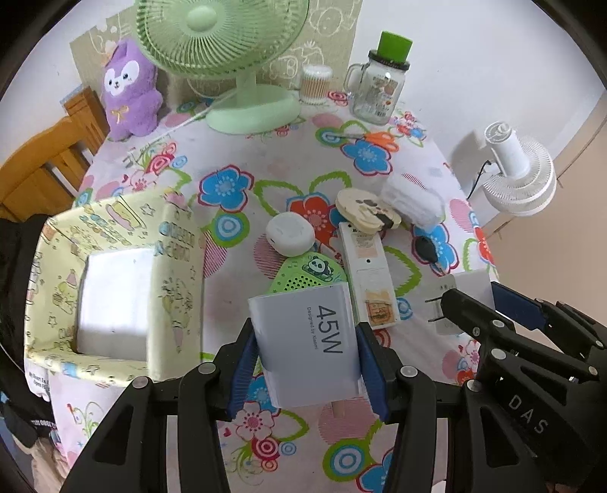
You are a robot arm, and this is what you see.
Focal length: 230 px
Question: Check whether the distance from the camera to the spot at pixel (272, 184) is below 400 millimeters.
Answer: Yes.

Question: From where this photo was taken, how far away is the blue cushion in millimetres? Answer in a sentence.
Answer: This image doesn't seem to have a blue cushion in it.

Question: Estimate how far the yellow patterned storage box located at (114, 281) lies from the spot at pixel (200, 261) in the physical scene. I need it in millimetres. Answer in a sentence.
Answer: As the crow flies, the spot at pixel (200, 261) to the yellow patterned storage box located at (114, 281) is 126 millimeters.

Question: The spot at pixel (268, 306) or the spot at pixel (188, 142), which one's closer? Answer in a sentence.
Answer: Of the spot at pixel (188, 142) and the spot at pixel (268, 306), the lower depth value goes to the spot at pixel (268, 306).

